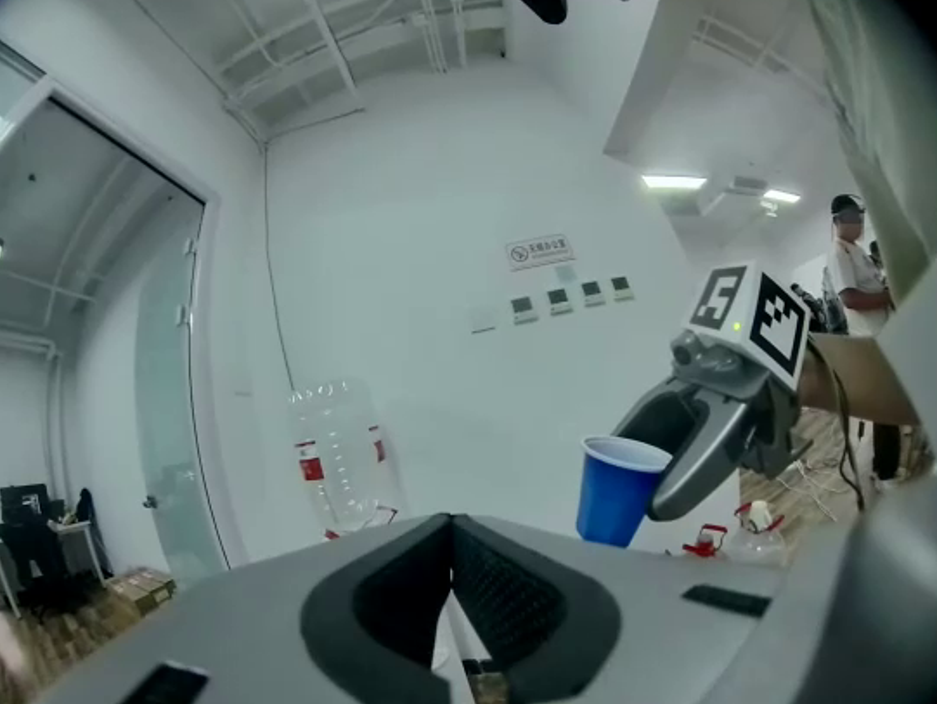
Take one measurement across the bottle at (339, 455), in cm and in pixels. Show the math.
Actual size: about 24.0 cm
Edges: (299, 470), (383, 441)
Size in the image = sqrt((383 - 299)^2 + (470 - 441)^2) = 89 px
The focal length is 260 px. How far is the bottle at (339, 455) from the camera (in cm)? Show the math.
Distance = focal length * actual size / size in the image = 260 * 24.0 / 89 = 70.1 cm
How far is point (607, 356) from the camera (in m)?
0.83
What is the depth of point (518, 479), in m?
0.85
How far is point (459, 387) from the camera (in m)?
0.90
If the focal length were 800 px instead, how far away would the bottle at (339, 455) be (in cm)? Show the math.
Distance = focal length * actual size / size in the image = 800 * 24.0 / 89 = 215.7 cm
